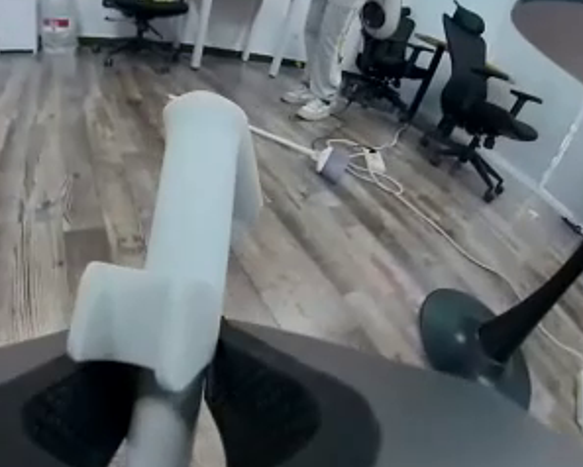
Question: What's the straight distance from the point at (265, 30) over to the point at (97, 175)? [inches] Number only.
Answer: 98.8

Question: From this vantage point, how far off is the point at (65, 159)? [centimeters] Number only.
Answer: 68.1

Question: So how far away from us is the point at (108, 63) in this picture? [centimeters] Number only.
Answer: 134.8

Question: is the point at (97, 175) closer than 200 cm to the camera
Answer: yes

